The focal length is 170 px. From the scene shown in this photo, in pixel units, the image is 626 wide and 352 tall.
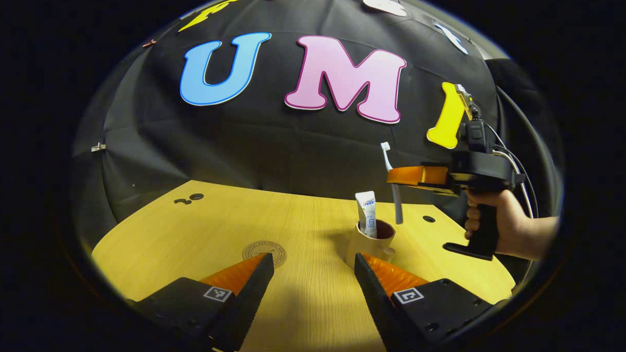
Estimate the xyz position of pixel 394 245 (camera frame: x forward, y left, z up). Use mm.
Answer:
(370, -218, -211)

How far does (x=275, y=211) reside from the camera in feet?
1.577

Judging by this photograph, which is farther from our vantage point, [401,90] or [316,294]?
[401,90]

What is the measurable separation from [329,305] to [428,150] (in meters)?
0.622

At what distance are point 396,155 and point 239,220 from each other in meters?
0.550

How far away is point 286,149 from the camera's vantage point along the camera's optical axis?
53.4 centimetres

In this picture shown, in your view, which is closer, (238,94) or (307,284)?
(307,284)

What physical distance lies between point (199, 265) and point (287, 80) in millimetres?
572

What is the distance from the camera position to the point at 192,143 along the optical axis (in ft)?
1.663

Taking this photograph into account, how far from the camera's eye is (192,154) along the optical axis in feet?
1.743

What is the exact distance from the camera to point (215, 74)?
367 mm

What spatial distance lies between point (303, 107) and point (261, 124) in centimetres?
14.6

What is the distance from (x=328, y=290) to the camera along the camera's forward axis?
0.222 metres

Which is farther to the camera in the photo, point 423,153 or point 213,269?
point 423,153

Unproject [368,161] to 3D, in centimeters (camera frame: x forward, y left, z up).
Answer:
(54.3, -18.9, 6.0)

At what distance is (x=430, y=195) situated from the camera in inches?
23.53

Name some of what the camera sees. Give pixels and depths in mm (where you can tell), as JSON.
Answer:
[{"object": "round coaster", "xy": [265, 250]}, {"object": "beige cup", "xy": [367, 245], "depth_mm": 251}, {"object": "white toothpaste tube", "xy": [366, 214], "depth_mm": 268}, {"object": "toothbrush", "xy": [398, 206]}, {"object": "wooden desktop", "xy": [296, 226], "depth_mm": 422}]

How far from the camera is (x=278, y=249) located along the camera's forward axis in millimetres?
320
